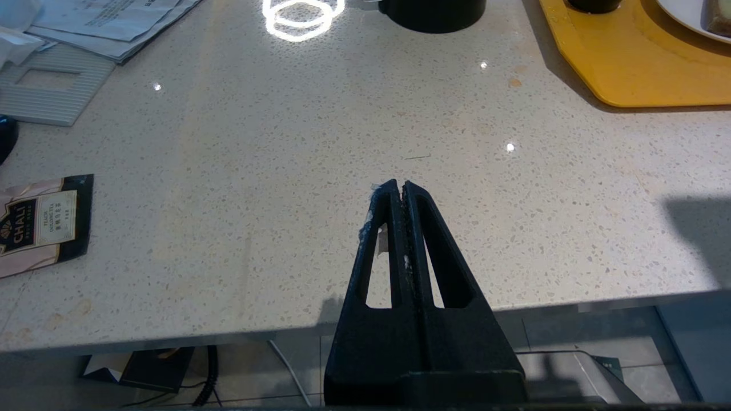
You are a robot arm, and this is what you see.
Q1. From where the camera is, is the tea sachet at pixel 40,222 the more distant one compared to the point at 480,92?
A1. no

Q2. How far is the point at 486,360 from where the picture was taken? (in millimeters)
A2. 72

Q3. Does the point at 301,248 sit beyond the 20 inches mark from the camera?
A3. no

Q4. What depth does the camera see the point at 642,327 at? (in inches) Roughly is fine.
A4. 44

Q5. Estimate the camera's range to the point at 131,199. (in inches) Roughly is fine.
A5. 14

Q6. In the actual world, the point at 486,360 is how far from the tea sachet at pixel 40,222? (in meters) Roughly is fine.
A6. 0.40

